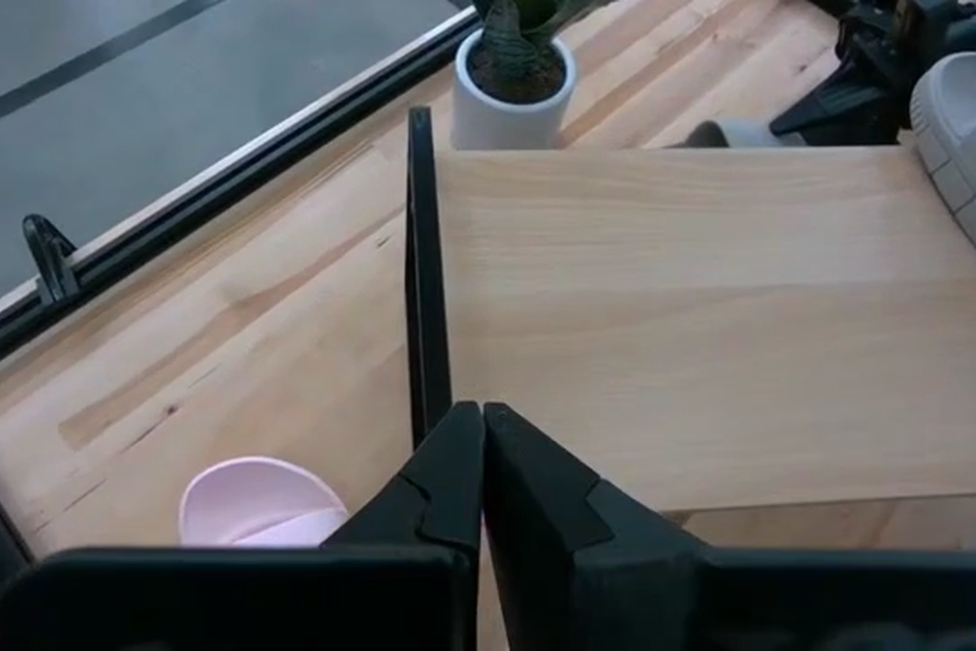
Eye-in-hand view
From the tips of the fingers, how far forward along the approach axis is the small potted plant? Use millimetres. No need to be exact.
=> 372 mm
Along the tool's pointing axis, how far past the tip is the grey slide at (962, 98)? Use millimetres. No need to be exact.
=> 246 mm
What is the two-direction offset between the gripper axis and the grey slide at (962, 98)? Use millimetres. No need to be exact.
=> right by 276 mm; up by 66 mm
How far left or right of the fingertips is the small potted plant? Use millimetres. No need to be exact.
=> right by 46 mm
